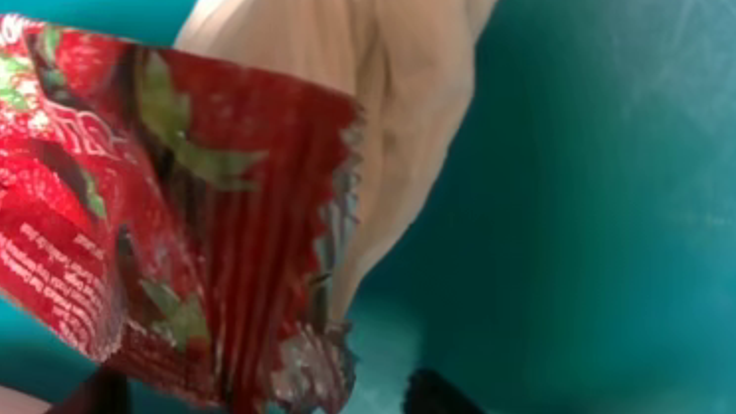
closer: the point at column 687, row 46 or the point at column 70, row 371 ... The point at column 687, row 46
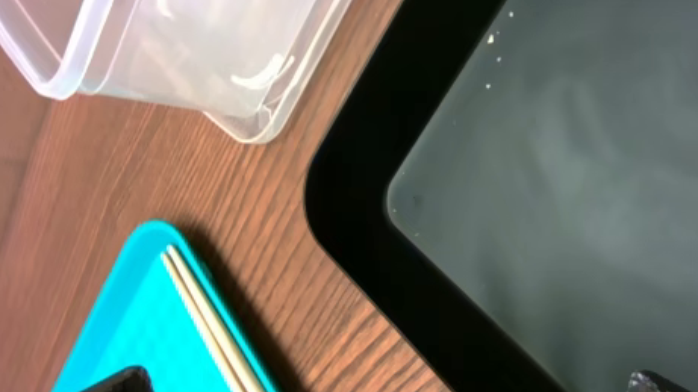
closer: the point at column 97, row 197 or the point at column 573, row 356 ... The point at column 573, row 356
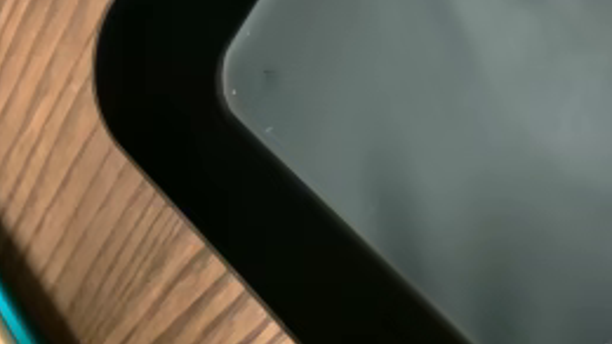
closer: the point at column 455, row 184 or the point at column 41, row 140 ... The point at column 455, row 184
